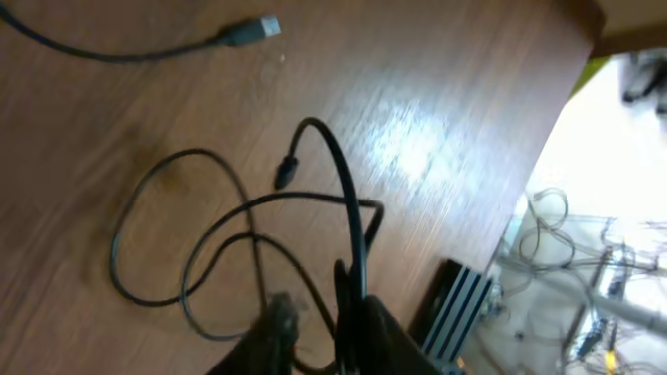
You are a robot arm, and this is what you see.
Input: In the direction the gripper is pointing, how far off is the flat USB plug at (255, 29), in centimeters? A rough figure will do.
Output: 21 centimeters
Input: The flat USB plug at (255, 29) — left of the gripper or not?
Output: yes
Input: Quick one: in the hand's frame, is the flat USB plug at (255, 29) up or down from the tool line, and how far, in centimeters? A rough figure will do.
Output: 7 centimeters up
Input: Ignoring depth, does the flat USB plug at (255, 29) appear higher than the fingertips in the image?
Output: yes
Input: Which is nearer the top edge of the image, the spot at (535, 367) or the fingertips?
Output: the fingertips
